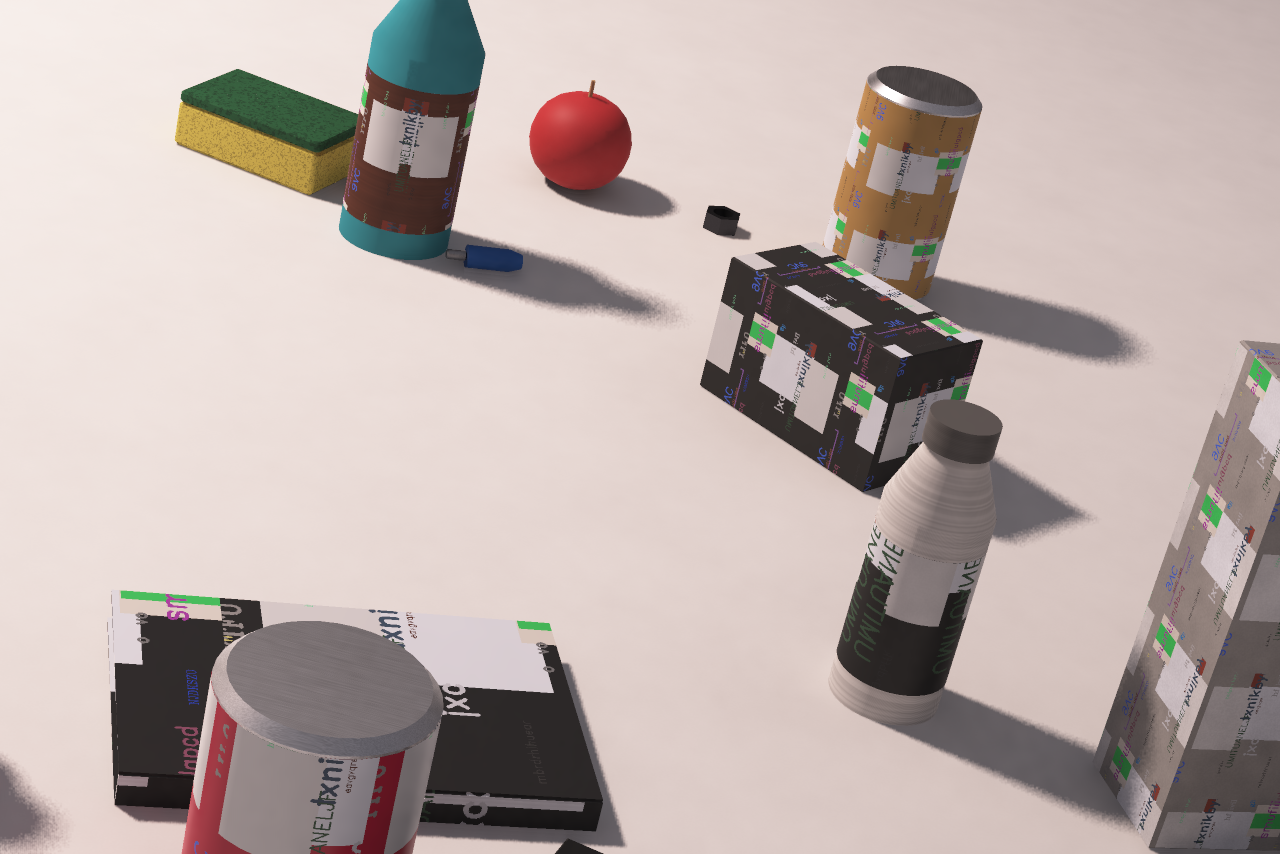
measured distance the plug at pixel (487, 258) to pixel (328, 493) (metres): 0.28
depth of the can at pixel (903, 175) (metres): 1.45
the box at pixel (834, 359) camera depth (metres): 1.27
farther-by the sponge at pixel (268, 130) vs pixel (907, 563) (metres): 0.39
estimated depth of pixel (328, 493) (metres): 1.16
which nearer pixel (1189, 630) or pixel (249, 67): pixel (1189, 630)
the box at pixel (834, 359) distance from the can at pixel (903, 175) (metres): 0.21
